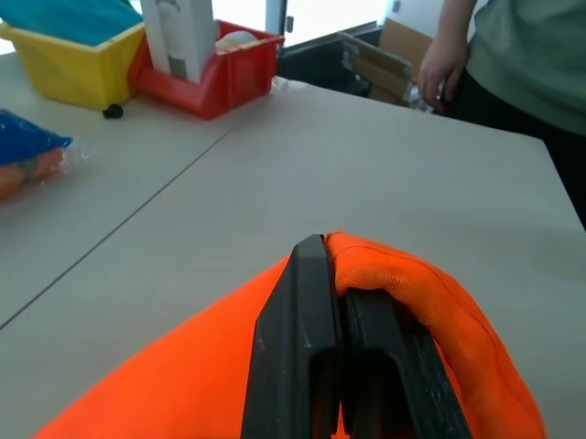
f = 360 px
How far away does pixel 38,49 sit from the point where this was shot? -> 0.379m
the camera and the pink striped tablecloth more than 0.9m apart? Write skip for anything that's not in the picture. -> skip
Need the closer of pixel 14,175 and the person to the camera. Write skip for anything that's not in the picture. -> pixel 14,175
